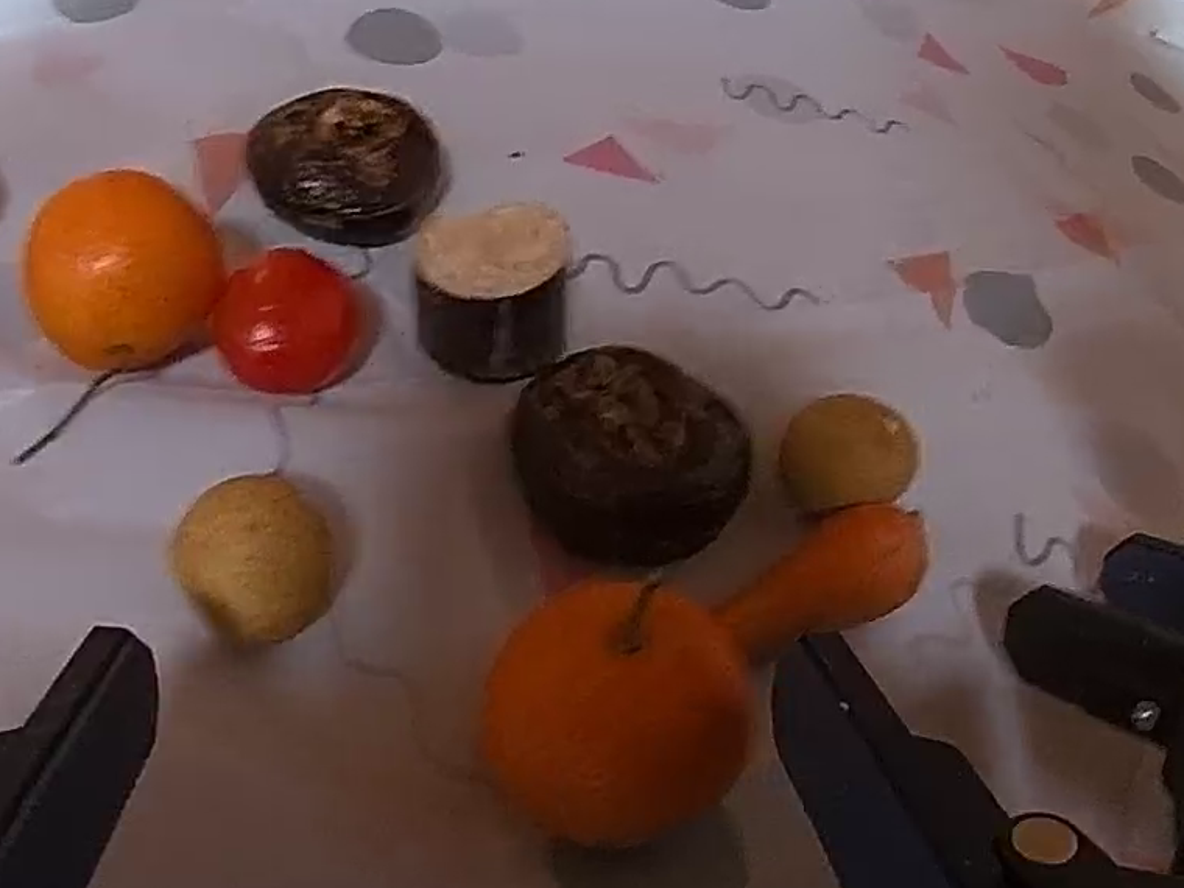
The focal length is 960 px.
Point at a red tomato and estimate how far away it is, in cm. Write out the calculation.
Position in the image: (284, 321)
Opposite edges: (255, 388), (317, 257)
Size in the image = √((317 − 255)² + (388 − 257)²) = 145 px
True size ≈ 2.8 cm
Distance from the camera = focal length × true size / size in the image = 960 × 2.8 / 145 = 18.5 cm
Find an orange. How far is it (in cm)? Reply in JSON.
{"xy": [613, 722], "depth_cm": 11.6}
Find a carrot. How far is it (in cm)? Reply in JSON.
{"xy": [856, 567], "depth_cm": 15.5}
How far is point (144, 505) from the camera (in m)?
0.164
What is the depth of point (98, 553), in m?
0.156
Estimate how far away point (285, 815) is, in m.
0.130
